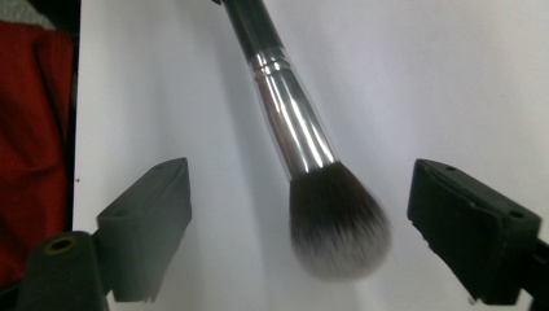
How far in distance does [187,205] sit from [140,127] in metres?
0.105

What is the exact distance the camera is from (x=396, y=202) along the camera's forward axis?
0.541ft

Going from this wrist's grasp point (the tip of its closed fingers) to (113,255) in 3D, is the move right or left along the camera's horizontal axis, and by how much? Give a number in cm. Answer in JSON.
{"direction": "left", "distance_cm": 4.6}

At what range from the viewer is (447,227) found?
7.7 cm

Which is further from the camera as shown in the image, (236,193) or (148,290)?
(236,193)

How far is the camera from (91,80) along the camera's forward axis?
184 mm

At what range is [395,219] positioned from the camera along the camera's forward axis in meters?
0.163

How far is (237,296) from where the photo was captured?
0.158m

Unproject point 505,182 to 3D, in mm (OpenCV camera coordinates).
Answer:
(137, 16, 165)

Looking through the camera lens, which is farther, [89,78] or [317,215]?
[89,78]

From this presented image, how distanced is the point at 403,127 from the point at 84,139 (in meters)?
0.198

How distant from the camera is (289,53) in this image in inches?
7.26

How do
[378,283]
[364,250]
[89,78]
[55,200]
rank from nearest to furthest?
[364,250] → [378,283] → [89,78] → [55,200]

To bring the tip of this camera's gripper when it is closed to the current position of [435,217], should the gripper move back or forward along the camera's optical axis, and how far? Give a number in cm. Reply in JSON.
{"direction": "back", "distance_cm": 3.1}

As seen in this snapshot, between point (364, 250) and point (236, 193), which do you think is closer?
point (364, 250)

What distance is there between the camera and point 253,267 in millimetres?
160

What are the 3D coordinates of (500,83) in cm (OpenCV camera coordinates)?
(14.4, -4.5, 17.7)

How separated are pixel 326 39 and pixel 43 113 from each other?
8.96 inches

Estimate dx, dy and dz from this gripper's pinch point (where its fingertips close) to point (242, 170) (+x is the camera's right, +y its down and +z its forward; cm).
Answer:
(-2.8, 0.3, 5.8)

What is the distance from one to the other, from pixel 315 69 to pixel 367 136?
0.054 m

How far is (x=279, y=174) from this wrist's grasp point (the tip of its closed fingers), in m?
0.058

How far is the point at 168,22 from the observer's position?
7.52 inches

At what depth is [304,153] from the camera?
0.322 ft

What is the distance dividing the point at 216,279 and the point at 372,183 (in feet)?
0.348

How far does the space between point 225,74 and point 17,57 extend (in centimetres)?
20.6

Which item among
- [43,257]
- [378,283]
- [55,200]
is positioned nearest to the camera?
[43,257]

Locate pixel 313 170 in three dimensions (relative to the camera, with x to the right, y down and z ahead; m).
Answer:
(0.014, 0.005, 0.096)
